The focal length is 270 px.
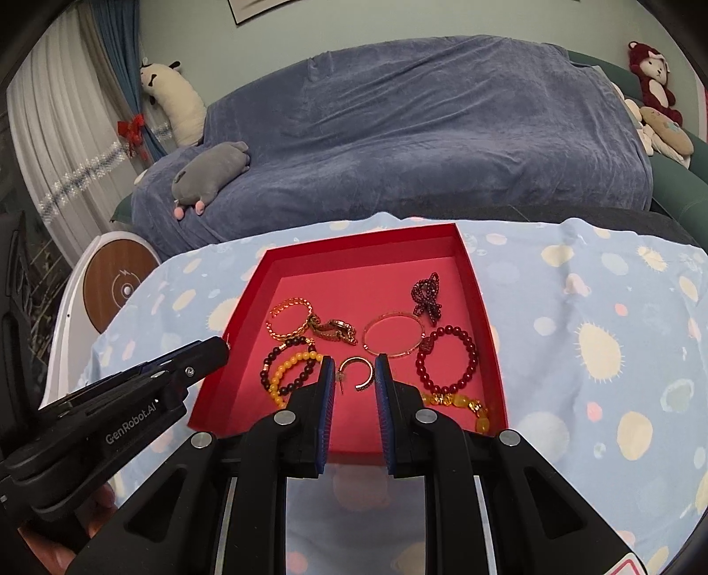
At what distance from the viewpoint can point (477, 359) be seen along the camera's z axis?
21.8 centimetres

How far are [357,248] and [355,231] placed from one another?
0.098 meters

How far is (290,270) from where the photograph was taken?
0.364 m

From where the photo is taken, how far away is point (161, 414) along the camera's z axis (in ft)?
0.260

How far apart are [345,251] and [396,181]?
54.5cm

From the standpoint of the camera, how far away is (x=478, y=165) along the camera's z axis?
0.702 metres

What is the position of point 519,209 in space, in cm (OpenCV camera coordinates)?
(26.4, -14.1, 36.9)

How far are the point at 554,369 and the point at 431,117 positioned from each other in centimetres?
107.7

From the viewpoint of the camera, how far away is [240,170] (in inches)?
44.36

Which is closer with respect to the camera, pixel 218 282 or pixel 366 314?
pixel 366 314

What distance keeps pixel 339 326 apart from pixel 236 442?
19.7 cm

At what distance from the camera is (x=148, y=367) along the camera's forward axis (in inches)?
4.72

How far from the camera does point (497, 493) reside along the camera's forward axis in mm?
54

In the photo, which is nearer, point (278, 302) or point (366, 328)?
point (366, 328)

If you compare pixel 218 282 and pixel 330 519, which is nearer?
pixel 330 519

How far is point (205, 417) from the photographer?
0.203 m

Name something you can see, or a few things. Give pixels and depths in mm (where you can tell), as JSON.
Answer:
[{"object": "thin gold bangle", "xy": [393, 334]}, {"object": "watch", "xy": [333, 330], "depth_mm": 279}, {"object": "shallow red cardboard tray", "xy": [479, 311], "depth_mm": 209}, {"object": "garnet beaded bow", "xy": [427, 294], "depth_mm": 273}, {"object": "gold hoop earring", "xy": [357, 374]}, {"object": "gold chain bangle", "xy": [290, 319]}]

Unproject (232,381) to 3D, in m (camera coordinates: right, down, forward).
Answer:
(-0.125, 0.085, 0.251)
